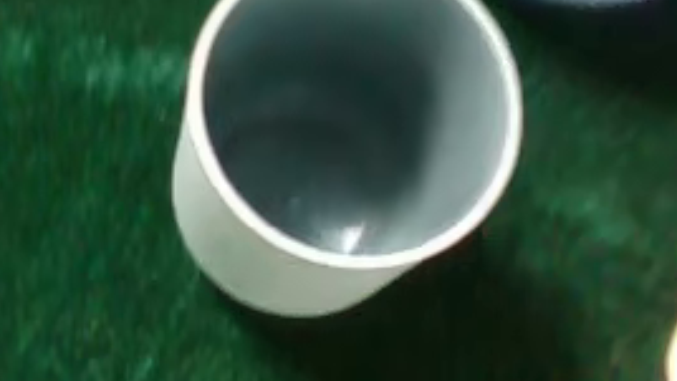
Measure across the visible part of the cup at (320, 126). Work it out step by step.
Physical size ≈ 7.3 cm
Edges: (185, 106), (517, 157)
Size in the image = √((517 − 185)² + (157 − 106)²) = 336 px
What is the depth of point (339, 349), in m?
0.41
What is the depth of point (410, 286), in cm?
41.5
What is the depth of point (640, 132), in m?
0.43
